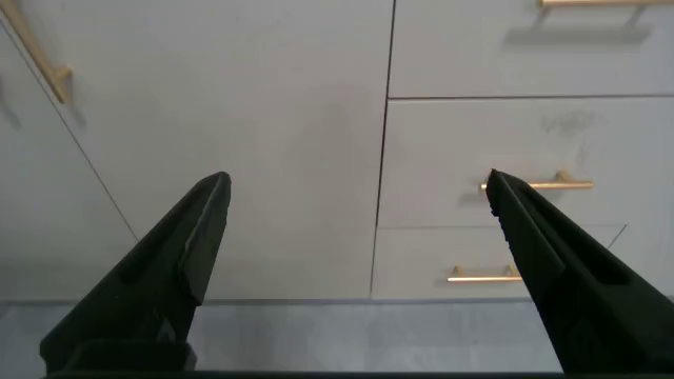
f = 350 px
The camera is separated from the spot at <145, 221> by 23.8 in.
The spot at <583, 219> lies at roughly 23.5 in from the camera.
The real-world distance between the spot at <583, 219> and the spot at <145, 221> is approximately 30.2 in.
